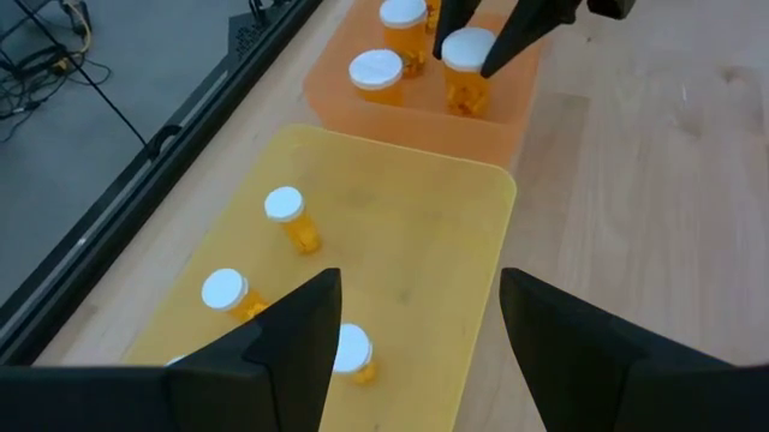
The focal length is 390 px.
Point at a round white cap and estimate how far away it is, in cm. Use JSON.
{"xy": [465, 47], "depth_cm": 31.4}
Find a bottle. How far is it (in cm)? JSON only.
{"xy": [406, 30], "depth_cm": 36.3}
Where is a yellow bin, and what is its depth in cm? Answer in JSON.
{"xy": [412, 205], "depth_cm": 32.5}
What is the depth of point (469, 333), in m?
0.270
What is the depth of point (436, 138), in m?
0.319
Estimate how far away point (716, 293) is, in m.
0.264
